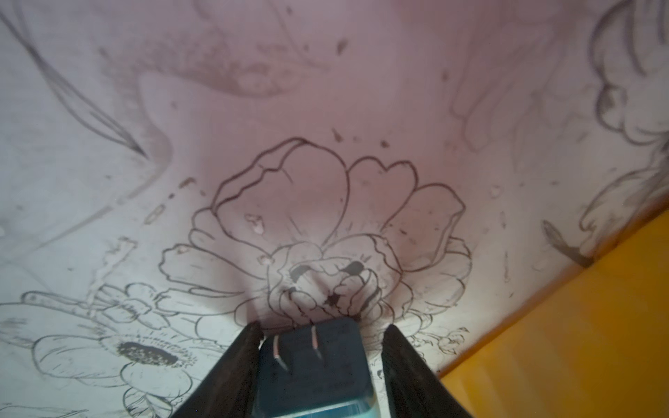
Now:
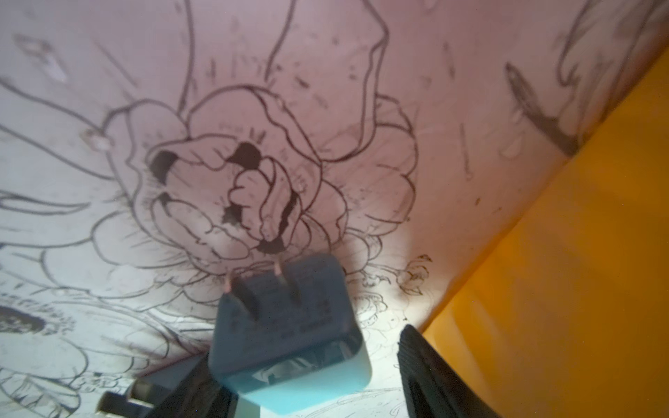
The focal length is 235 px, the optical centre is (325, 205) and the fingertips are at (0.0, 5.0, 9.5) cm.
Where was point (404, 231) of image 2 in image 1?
[451, 312]
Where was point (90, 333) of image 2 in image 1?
[202, 368]
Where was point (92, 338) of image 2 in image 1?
[202, 371]
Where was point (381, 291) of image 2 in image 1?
[424, 350]
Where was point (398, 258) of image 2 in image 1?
[442, 329]
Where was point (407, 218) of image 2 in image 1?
[455, 304]
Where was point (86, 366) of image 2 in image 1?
[188, 390]
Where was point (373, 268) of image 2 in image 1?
[421, 334]
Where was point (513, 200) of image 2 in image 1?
[537, 294]
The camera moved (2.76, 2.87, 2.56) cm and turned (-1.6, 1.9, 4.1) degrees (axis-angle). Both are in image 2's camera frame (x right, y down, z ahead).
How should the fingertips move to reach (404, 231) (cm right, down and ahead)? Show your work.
In image 1: (451, 312)
Lens distortion: small, but non-square pixels can throw off triangulation
Depth ~ 8.0 cm
Right of the camera = (x - centre x) * depth / focal length = (404 - 325) * 8.0 / 235 = 2.7 cm
Down from the camera = (y - centre y) * depth / focal length = (231 - 205) * 8.0 / 235 = 0.9 cm
From the fingertips = (right, down, depth) - fingertips = (2.7, 0.9, 8.0) - (0.0, 5.0, 9.5) = (2.7, -4.1, -1.5) cm
If I closed now, would that point be between the fingertips? no
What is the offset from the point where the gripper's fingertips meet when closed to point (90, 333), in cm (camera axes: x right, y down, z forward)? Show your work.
In image 1: (202, 368)
Lens distortion: small
Without the rotation = (202, 368) rotated by (1.6, -1.9, -4.1) degrees = (206, 370)
Shift in x = 206 - 90 = 116 px
Pixels from centre = 206 - 325 = -119 px
Depth = (focal length * move right - pixels from centre * move ahead) / shift = (235 * 2.76 - (-119) * 2.56) / 116 = (648.6 - (-304.64)) / 116 = 953.24 / 116 = 8.2 cm
Right of the camera ~ -8.3 cm
Down from the camera ~ 4.2 cm
From the fingertips = (right, down, depth) - fingertips = (-8.3, 4.2, 8.2) - (0.0, 5.0, 9.5) = (-8.3, -0.8, -1.3) cm
If I closed now, would that point be between the fingertips? no
